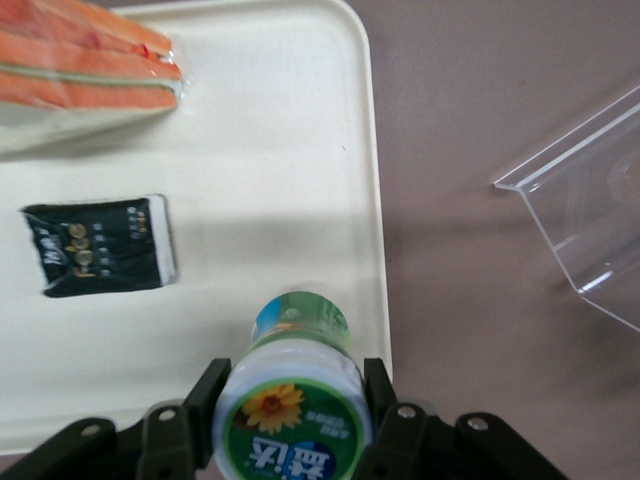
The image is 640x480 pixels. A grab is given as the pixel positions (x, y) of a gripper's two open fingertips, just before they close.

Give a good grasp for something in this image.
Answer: [[101, 180], [123, 300]]

